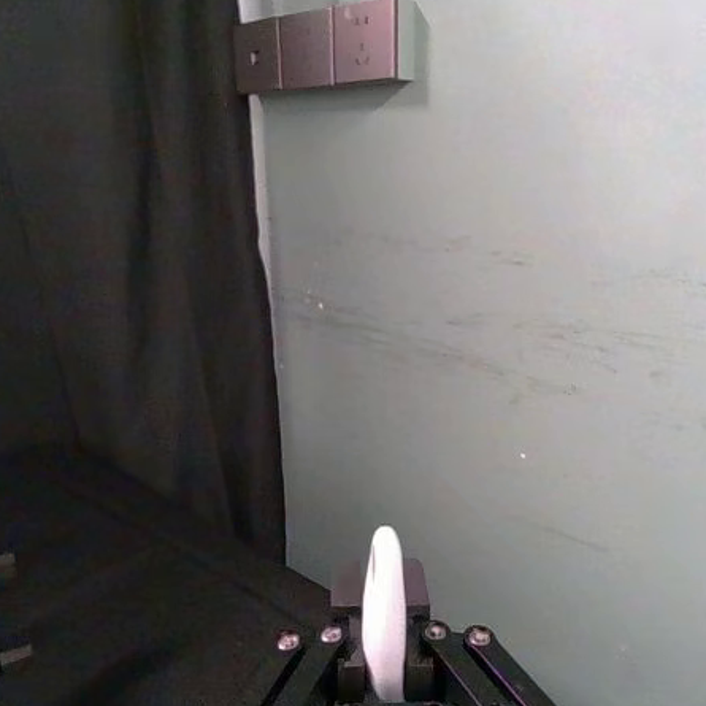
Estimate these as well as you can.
The dark curtain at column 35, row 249 sits 82.8 centimetres from the camera.
The dark curtain lies at a distance from the grey socket strip at column 327, row 45 of about 46.2 centimetres.
In reality, the grey socket strip is 8.8 centimetres wide.
